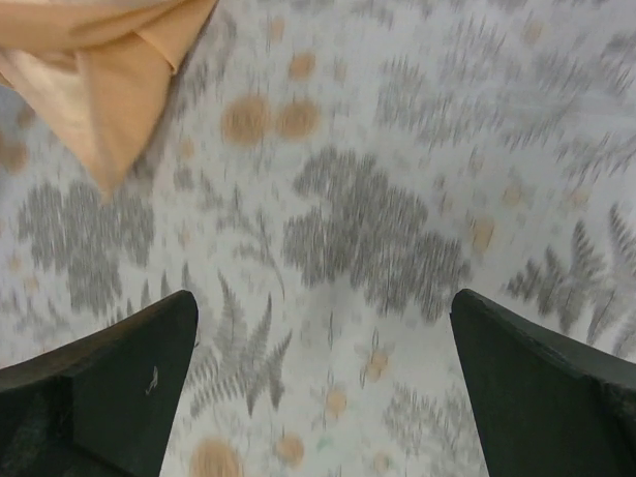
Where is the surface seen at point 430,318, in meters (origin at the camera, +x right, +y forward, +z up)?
(0.064, 0.253, -0.046)

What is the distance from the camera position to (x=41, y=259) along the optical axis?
1.237ft

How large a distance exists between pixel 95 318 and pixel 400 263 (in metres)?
0.240

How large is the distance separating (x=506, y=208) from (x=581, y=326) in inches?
2.85

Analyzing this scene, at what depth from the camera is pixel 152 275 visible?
0.331m

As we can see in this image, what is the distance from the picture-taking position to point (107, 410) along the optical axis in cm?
8.9

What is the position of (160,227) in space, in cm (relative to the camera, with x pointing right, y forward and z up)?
(-11.7, 33.4, 0.8)

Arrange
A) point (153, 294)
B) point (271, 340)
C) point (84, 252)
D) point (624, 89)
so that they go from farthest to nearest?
point (84, 252), point (153, 294), point (271, 340), point (624, 89)

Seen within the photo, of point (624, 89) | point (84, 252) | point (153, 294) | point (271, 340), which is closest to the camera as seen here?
point (624, 89)

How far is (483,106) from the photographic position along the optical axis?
259 millimetres

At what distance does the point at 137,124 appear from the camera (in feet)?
1.059

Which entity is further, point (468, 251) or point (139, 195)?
point (139, 195)

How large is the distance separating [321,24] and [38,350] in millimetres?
335

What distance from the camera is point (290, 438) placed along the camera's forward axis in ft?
0.900

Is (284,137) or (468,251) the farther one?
(284,137)

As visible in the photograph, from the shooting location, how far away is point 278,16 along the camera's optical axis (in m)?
0.322

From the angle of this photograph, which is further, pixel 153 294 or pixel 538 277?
pixel 153 294

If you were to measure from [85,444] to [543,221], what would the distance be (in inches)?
9.15

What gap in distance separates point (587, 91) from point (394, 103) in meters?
0.107

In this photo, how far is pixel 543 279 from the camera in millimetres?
235

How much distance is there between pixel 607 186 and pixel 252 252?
21.1 cm

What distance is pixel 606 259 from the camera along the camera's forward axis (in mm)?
225

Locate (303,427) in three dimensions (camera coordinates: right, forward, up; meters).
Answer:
(-0.009, 0.272, -0.116)
